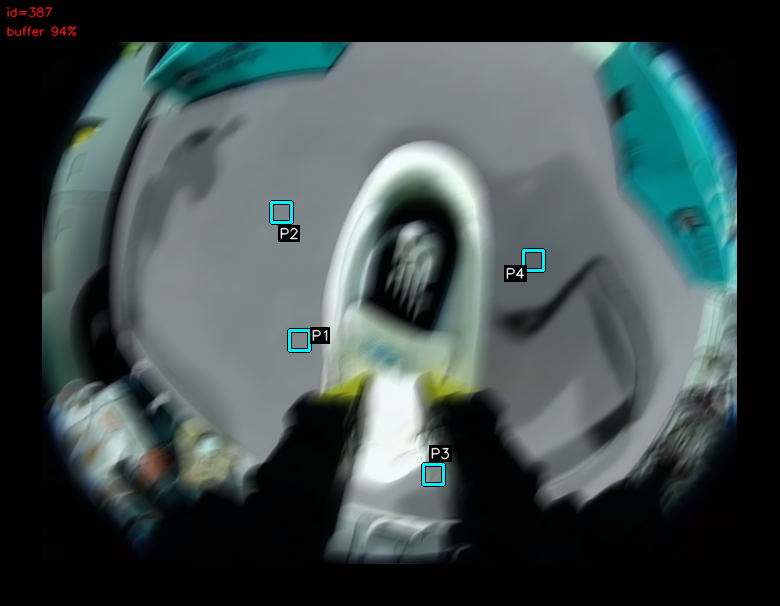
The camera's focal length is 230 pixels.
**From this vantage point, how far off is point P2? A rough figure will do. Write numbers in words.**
Twenty centimetres

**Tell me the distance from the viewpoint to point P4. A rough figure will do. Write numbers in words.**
Nineteen centimetres

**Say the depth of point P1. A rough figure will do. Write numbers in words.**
Twenty-two centimetres

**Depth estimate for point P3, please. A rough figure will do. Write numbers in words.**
Twenty-three centimetres

